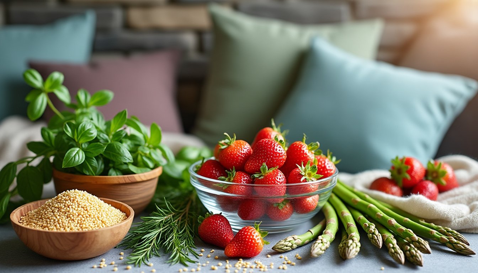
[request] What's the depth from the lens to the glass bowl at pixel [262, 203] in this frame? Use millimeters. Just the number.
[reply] 877
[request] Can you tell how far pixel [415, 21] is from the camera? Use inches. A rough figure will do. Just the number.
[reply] 61
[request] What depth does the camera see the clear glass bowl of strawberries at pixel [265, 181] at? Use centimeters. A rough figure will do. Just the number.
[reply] 86
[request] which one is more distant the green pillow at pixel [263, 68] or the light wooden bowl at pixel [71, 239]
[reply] green pillow
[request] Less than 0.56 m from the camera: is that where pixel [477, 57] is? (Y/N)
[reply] N
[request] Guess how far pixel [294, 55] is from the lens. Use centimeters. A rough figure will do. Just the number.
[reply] 136
